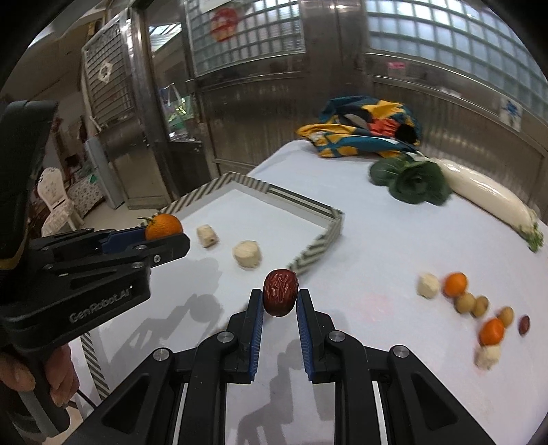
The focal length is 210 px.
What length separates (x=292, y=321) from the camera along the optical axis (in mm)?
191

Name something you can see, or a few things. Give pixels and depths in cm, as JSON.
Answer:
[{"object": "red date", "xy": [280, 292], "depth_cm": 11.5}, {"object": "white table", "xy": [394, 240], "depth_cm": 25.1}]

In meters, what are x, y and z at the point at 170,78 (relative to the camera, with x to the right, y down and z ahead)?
(-1.214, -1.915, 1.655)

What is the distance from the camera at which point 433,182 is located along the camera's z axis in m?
0.298

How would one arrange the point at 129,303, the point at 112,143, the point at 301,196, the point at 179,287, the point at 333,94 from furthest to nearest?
the point at 112,143
the point at 333,94
the point at 301,196
the point at 179,287
the point at 129,303

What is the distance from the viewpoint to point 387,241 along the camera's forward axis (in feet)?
0.823

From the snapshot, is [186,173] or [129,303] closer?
[129,303]

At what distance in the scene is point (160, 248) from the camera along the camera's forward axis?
0.127 meters

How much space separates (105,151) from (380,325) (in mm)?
2700

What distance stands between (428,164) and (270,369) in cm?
37.5

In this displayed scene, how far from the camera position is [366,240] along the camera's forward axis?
256 millimetres

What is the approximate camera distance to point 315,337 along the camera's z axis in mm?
76

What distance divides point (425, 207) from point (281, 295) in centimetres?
32.5

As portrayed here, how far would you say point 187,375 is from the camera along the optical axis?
6.2 centimetres

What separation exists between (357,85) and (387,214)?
0.465 metres

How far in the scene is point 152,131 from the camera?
55.53 inches

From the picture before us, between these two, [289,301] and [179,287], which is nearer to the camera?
[289,301]

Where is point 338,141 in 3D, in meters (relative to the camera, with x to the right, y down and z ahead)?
(0.144, -0.232, 0.427)
